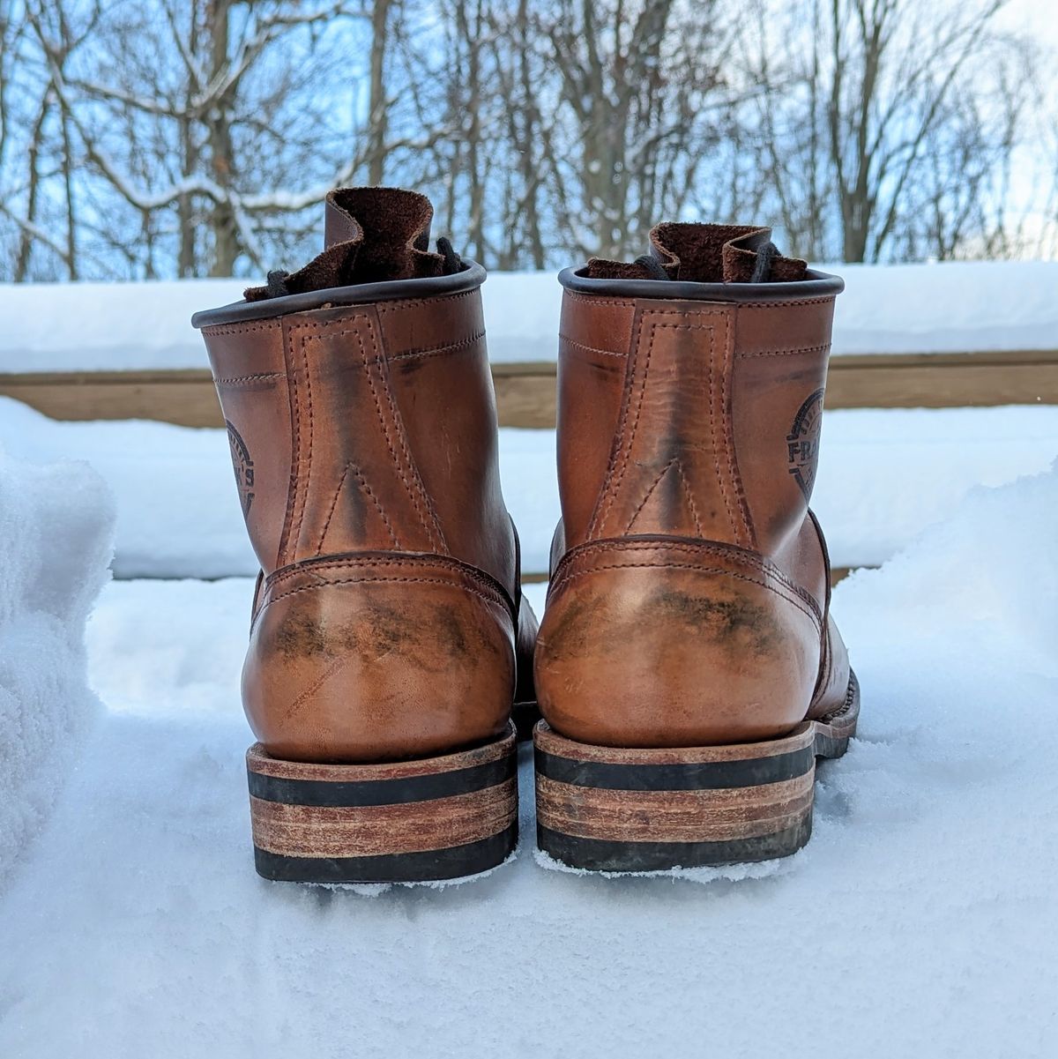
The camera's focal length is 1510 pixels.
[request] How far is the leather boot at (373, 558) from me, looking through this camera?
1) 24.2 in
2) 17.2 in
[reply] 2)
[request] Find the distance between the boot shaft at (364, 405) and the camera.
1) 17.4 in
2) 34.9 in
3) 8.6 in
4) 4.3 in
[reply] 1)
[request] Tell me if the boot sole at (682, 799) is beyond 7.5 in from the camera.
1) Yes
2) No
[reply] 1)
